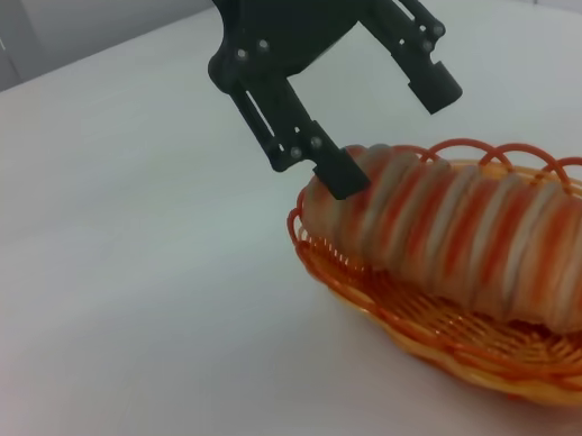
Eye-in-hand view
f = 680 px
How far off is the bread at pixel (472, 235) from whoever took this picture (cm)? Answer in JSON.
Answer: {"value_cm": 29.8}
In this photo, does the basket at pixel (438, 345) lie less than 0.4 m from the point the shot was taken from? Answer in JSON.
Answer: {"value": true}
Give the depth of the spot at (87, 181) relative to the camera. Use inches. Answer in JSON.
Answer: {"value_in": 22.9}
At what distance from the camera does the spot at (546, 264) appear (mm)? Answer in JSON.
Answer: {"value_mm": 282}
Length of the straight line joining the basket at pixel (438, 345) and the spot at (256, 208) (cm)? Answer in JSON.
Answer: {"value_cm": 22.2}
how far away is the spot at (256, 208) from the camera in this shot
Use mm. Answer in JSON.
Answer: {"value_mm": 476}
